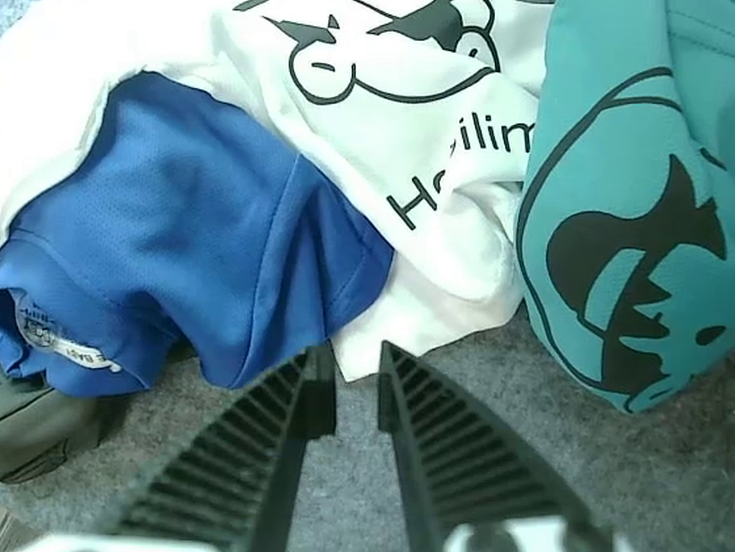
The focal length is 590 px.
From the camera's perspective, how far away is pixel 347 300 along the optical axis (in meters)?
0.257

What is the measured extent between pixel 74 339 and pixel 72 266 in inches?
1.15

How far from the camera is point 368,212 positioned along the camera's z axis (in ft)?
0.800

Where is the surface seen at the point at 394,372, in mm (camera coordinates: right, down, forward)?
(5, 20, 121)

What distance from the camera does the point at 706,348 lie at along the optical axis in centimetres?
20.0

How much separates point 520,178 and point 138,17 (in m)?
0.154

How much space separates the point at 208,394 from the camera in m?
0.287

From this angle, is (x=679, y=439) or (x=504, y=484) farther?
(x=679, y=439)

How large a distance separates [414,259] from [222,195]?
0.264 ft

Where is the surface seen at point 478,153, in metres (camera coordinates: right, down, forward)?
(0.043, -0.048, 0.231)

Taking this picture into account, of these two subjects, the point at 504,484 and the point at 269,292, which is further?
the point at 269,292

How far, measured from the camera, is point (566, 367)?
0.716 feet

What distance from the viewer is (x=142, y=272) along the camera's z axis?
20.4 centimetres

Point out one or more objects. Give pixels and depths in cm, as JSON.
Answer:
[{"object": "blue shirt", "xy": [173, 263], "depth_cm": 21.3}, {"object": "olive-coloured garment", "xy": [13, 427], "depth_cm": 25.9}, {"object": "teal shirt", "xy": [659, 209], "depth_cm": 18.0}, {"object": "white shirt", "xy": [382, 92], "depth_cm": 24.0}]

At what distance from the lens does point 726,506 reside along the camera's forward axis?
25.5 cm

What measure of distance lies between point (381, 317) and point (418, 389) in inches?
6.01

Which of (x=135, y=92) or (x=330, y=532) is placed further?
(x=330, y=532)

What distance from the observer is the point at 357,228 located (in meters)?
0.244
